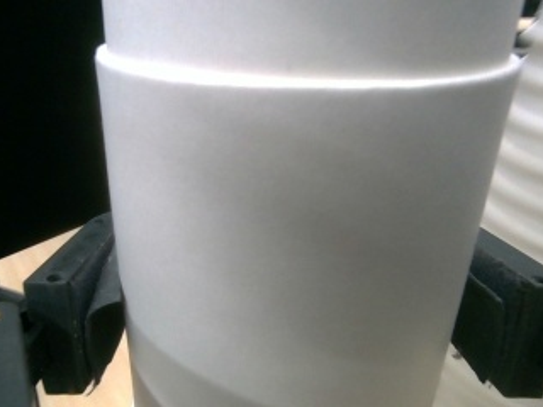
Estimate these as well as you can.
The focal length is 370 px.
The range from the camera to the close-up white cup at (x=297, y=211) is 45 mm.
Measured from the camera, the farther of point (x=369, y=141) and point (x=484, y=348) is point (x=484, y=348).
Along the camera's viewing axis, point (x=60, y=39) is 728 mm out.
The actual distance between the paper cup at (x=306, y=255) and the close-up white cup at (x=297, y=211) is close to 6 mm.
Along the camera's viewing axis, point (x=170, y=323) is 58 mm out.
Measured point to point, point (x=111, y=285) and point (x=369, y=141) are 56 mm apart.
